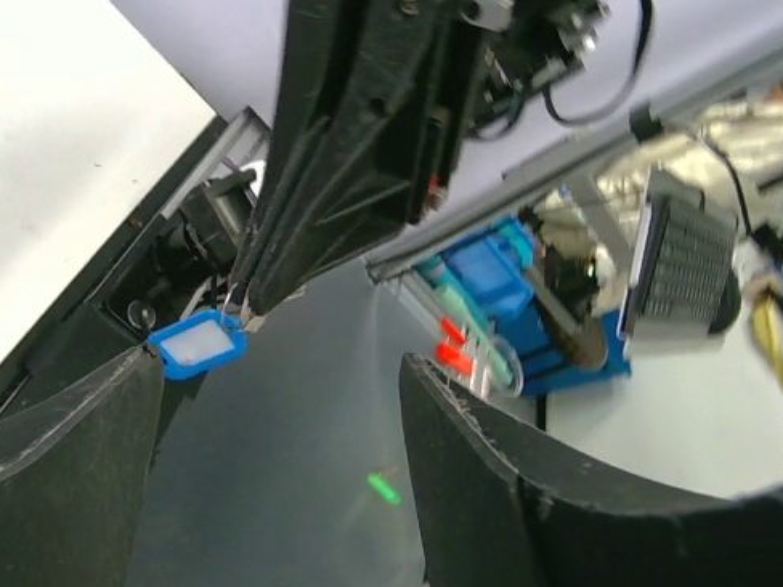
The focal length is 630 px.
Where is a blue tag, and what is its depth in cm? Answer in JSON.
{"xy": [207, 339], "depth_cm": 23.2}
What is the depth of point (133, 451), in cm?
12.7
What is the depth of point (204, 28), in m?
0.796
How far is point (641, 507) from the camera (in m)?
0.060
